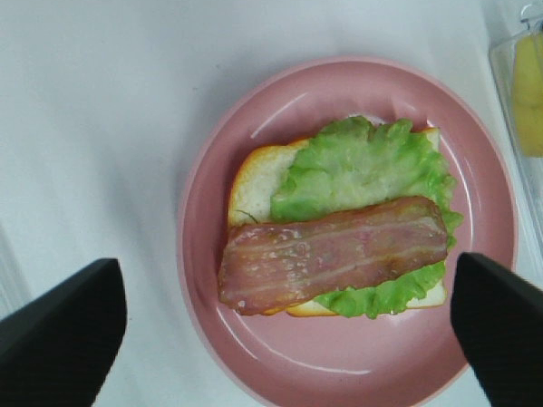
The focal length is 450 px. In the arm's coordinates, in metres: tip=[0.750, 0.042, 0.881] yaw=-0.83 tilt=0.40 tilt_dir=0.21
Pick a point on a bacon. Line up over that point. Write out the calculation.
Bacon: at (276, 266)
Spot straight below the gripper: (235, 221)
Offset right in the picture ≈ 0.022 m
Offset up in the picture ≈ -0.024 m
Picture right, in the arm's axes = (cos(yaw), sin(yaw)) = (cos(-0.83), sin(-0.83)) = (0.675, -0.738)
Picture up, in the arm's axes = (-sin(yaw), cos(yaw)) = (0.738, 0.675)
Move = offset right · picture right + offset up · picture up = 0.022 · (0.675, -0.738) + (-0.024) · (0.738, 0.675) = (-0.003, -0.032) m
Goal = tip + move = (0.750, 0.042) + (-0.003, -0.032) = (0.747, 0.010) m
Length of the move = √((-0.003)² + (-0.032)²) = 0.032 m
Lined up before the move (within 0.02 m)? 0.032 ≥ 0.02, so no
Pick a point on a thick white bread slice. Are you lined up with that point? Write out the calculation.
Thick white bread slice: at (260, 173)
Spot straight below the gripper: (235, 221)
Offset right in the picture ≈ 0.014 m
Offset up in the picture ≈ 0.025 m
Picture right, in the arm's axes = (cos(yaw), sin(yaw)) = (cos(-0.83), sin(-0.83)) = (0.675, -0.738)
Picture up, in the arm's axes = (-sin(yaw), cos(yaw)) = (0.738, 0.675)
Move = offset right · picture right + offset up · picture up = 0.014 · (0.675, -0.738) + 0.025 · (0.738, 0.675) = (0.028, 0.007) m
Goal = tip + move = (0.750, 0.042) + (0.028, 0.007) = (0.778, 0.049) m
Length of the move = √(0.028² + 0.007²) = 0.029 m
Lined up (within 0.02 m)? 0.029 ≥ 0.02, so no
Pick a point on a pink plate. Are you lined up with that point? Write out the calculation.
Pink plate: at (337, 361)
Spot straight below the gripper: (235, 221)
Offset right in the picture ≈ 0.068 m
Offset up in the picture ≈ -0.092 m
Picture right, in the arm's axes = (cos(yaw), sin(yaw)) = (cos(-0.83), sin(-0.83)) = (0.675, -0.738)
Picture up, in the arm's axes = (-sin(yaw), cos(yaw)) = (0.738, 0.675)
Move = offset right · picture right + offset up · picture up = 0.068 · (0.675, -0.738) + (-0.092) · (0.738, 0.675) = (-0.022, -0.112) m
Goal = tip + move = (0.750, 0.042) + (-0.022, -0.112) = (0.728, -0.070) m
Length of the move = √((-0.022)² + (-0.112)²) = 0.114 m
Lined up (within 0.02 m)? 0.114 ≥ 0.02, so no
